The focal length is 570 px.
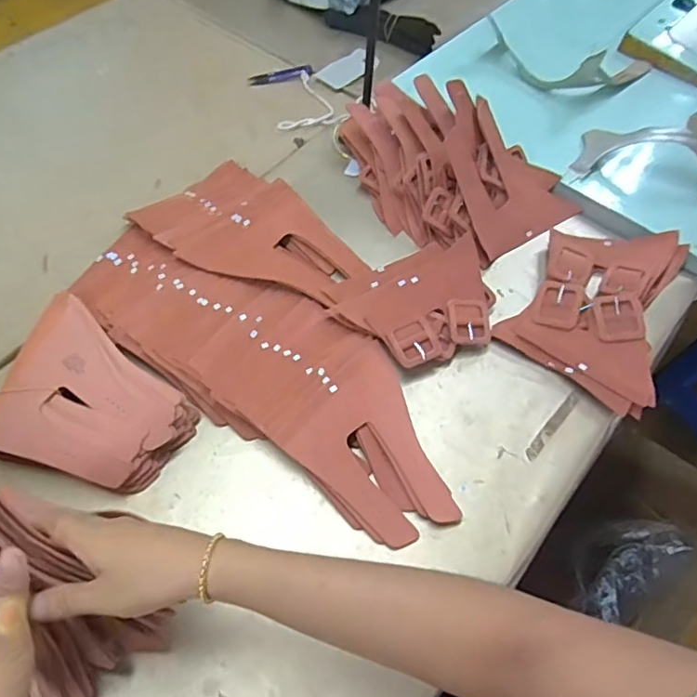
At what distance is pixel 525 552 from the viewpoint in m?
0.511

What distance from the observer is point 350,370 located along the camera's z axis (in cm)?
57.5

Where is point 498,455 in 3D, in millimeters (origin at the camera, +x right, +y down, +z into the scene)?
(147, 105, 562)

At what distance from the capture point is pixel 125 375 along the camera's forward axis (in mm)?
554

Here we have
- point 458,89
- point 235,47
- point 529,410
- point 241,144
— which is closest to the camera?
point 529,410

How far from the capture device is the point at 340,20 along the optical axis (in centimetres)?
92.9

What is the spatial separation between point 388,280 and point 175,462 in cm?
30.0

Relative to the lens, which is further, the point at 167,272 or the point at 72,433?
the point at 167,272

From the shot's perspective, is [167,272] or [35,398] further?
[167,272]

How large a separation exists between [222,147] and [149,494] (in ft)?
1.556

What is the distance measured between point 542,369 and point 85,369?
0.468m

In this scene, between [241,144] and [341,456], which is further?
[241,144]

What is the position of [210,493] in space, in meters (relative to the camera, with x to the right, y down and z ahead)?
(-0.131, 0.137, 0.534)

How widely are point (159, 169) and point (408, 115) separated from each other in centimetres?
33.5

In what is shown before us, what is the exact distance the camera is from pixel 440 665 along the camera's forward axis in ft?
1.138

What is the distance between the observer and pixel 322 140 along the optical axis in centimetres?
78.6

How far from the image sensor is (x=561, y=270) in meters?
0.655

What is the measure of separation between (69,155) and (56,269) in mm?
201

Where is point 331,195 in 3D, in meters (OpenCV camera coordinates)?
(-0.023, -0.200, 0.745)

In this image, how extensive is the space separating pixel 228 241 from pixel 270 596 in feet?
1.408

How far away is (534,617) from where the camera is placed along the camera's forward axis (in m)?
0.338

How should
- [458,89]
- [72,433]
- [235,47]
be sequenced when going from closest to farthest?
[72,433] < [458,89] < [235,47]

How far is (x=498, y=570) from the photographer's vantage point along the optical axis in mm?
502
